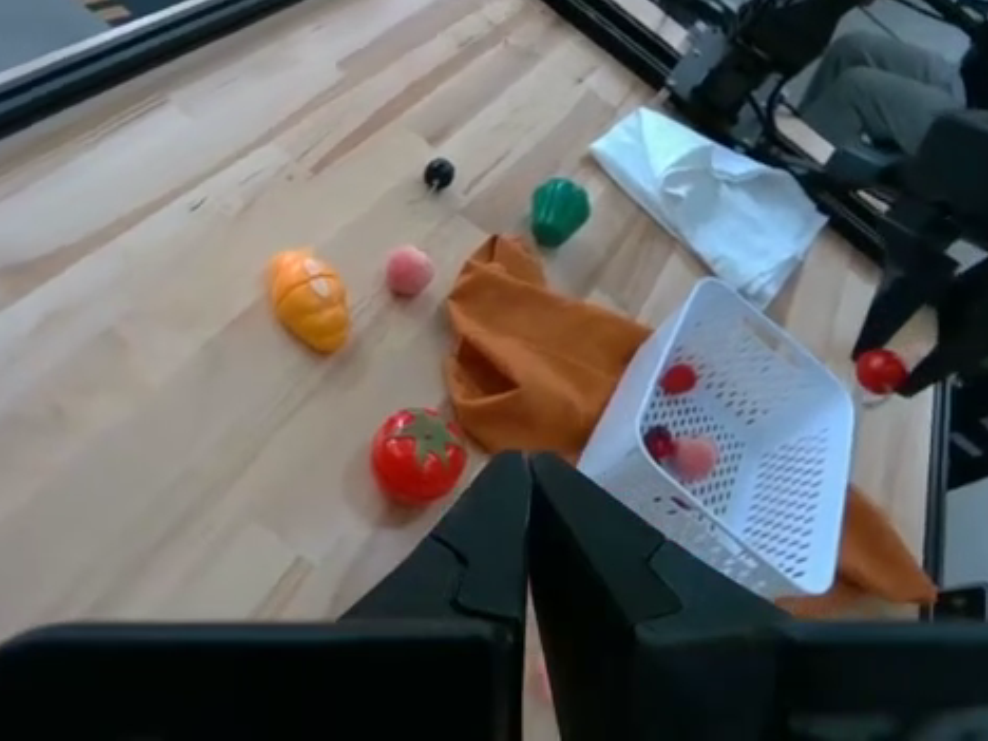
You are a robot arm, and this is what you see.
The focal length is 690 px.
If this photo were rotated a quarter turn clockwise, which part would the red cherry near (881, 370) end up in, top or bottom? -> bottom
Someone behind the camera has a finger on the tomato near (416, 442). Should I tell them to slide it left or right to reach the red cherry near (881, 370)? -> right
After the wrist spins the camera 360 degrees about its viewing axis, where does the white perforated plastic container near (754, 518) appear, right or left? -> right
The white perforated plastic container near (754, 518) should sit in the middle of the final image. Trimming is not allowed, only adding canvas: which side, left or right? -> right
